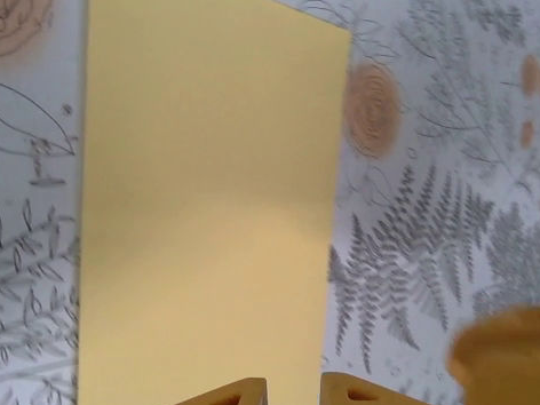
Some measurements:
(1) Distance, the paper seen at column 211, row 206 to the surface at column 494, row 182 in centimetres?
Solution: roughly 21.1 centimeters
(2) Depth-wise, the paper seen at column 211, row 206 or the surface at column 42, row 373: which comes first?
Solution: the surface at column 42, row 373
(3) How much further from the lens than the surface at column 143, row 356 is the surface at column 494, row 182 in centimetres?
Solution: roughly 14.8 centimeters
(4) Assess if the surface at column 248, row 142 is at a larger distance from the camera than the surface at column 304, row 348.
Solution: no
